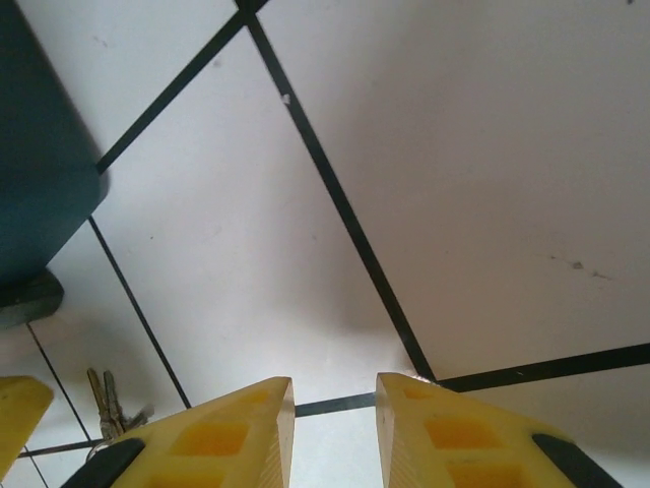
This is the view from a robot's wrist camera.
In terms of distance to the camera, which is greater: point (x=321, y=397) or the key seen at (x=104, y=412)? The key seen at (x=104, y=412).
